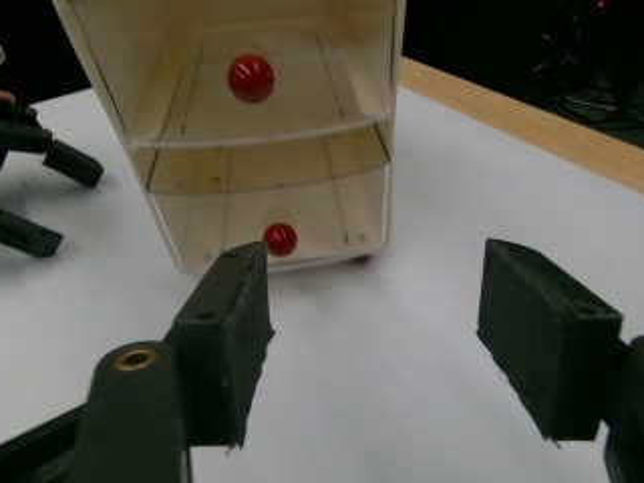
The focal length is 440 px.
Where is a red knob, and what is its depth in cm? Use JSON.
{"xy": [250, 71], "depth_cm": 15.8}
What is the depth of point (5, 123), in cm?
31.2
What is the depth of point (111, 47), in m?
0.181
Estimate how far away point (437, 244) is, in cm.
29.1
